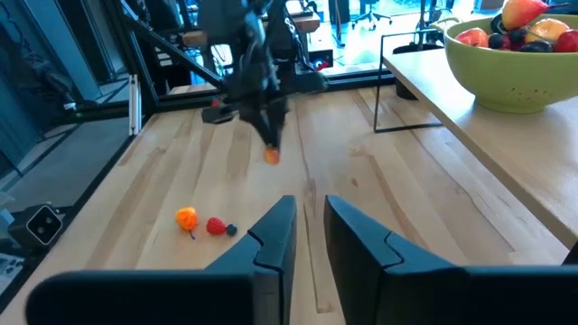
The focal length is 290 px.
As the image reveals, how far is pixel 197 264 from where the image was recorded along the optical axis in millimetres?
368

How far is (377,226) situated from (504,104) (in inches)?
10.91

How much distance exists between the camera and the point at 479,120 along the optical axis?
287mm

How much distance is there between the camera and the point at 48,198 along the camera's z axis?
1.754 feet

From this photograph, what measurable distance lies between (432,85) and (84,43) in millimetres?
4036

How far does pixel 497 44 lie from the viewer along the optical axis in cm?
27.4

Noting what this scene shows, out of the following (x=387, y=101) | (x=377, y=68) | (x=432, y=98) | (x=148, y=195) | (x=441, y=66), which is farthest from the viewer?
(x=377, y=68)

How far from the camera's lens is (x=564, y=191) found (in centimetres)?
20.1

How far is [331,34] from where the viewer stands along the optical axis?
336.7cm

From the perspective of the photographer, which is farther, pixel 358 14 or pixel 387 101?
pixel 358 14

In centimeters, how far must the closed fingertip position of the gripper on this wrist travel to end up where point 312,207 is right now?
32.5

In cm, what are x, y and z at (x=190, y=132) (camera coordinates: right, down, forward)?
(-22.4, -6.9, 67.3)

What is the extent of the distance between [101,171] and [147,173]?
0.340 ft

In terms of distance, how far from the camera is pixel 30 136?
256.0cm

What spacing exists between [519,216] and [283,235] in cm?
42.8

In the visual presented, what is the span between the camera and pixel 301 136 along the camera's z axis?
59.8 cm

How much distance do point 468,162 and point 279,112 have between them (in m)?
0.316

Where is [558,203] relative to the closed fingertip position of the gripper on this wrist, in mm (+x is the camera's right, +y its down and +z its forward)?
(170, 9, 85)

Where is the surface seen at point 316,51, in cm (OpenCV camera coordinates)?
(23.6, -93.3, 245.9)

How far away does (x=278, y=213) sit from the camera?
0.088 meters

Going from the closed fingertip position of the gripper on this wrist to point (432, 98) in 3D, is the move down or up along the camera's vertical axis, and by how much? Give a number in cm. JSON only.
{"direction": "up", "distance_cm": 9.2}

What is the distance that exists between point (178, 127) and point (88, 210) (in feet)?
0.932

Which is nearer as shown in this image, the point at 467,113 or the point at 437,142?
the point at 467,113

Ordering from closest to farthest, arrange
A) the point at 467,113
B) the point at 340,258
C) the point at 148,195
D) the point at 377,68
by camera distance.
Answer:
1. the point at 340,258
2. the point at 467,113
3. the point at 148,195
4. the point at 377,68

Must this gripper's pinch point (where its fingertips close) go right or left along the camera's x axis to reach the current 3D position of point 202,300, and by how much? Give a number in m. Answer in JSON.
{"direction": "left", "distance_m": 0.021}

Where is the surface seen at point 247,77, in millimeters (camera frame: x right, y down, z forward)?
(-52, -107, 369)
